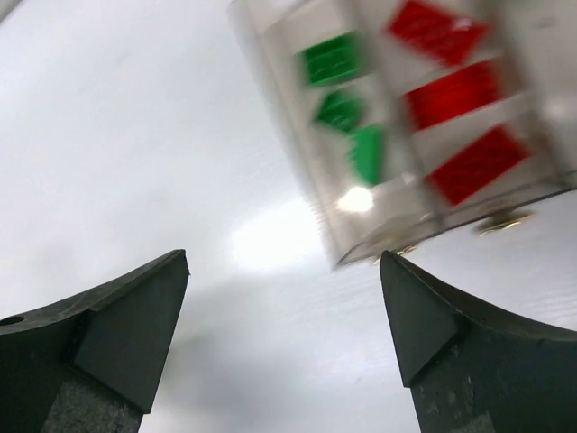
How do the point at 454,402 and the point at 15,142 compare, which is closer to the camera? The point at 454,402.
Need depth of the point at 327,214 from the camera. 13 inches.
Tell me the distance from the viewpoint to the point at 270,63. 13 inches.
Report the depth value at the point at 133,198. 17 inches.
